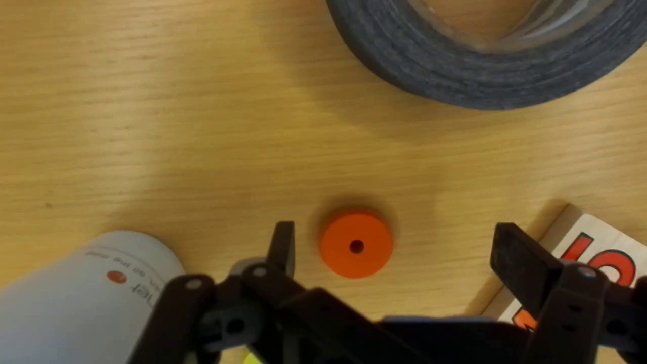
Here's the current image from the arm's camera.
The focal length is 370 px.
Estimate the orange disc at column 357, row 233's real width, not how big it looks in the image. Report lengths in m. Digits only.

0.038

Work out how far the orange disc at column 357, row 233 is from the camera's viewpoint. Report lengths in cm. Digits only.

18.4

